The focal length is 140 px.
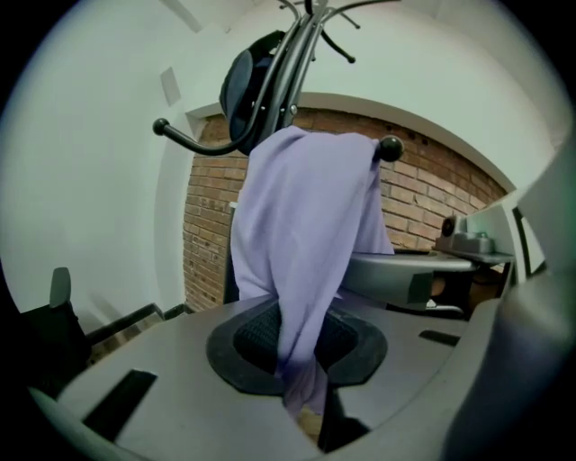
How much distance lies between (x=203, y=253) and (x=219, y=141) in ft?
2.131

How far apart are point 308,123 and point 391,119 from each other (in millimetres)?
347

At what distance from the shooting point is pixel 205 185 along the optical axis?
0.674 metres

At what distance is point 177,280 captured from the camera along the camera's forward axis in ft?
2.519

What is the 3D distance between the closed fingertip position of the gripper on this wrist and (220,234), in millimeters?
673

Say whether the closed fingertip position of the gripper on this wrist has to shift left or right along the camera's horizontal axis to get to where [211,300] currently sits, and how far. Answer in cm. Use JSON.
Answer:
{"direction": "left", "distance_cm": 51.5}

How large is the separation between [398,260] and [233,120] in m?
0.196

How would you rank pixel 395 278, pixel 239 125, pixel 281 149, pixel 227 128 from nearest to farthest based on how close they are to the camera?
pixel 395 278 < pixel 281 149 < pixel 239 125 < pixel 227 128

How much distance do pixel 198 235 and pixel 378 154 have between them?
0.880 metres

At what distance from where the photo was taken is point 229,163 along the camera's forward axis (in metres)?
0.627

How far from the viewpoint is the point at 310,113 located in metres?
0.501

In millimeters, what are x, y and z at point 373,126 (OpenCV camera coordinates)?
(355, -437, 443)

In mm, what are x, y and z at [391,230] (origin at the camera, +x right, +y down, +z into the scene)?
(411, 9, 472)

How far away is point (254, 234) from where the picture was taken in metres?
0.101

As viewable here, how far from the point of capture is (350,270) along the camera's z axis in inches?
3.59

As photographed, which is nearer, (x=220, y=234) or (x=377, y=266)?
(x=377, y=266)

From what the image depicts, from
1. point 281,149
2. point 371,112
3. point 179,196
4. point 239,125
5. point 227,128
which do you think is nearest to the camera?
point 281,149

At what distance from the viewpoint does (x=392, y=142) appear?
0.277 feet

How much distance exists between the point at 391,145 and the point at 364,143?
30mm

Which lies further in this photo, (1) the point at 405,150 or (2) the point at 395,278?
(1) the point at 405,150

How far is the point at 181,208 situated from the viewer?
2.343 feet

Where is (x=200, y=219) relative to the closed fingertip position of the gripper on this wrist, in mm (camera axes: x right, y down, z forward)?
(-525, -109, 592)

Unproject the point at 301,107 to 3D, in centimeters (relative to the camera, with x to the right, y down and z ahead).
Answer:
(5.4, -53.9, 48.3)

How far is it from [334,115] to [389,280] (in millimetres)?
678

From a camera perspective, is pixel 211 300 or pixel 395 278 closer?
pixel 395 278

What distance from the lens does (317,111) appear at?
49.0cm

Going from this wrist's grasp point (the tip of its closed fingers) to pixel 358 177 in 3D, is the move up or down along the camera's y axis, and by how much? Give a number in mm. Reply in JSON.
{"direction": "up", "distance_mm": 89}
